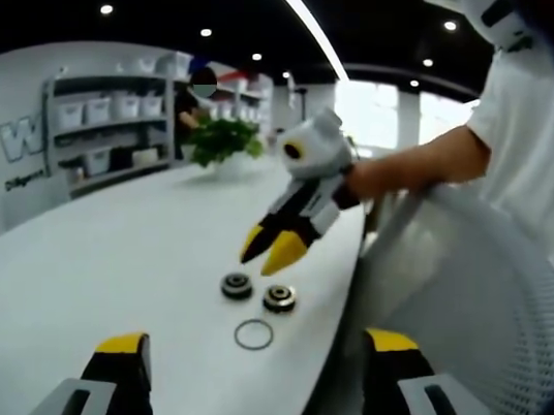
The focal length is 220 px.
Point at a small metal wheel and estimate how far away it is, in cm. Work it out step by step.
Pixel: (236, 284)
Edges: (220, 286), (251, 286)
Span in pixels = 251 - 220 = 31 px
Actual span ≈ 4.1 cm
Depth = focal length × actual span / span in pixels = 220 × 4.1 / 31 = 29.1 cm
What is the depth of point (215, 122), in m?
0.87
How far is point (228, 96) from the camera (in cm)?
324.5
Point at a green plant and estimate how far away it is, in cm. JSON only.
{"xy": [219, 138], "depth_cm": 84.1}
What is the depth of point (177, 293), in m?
0.30
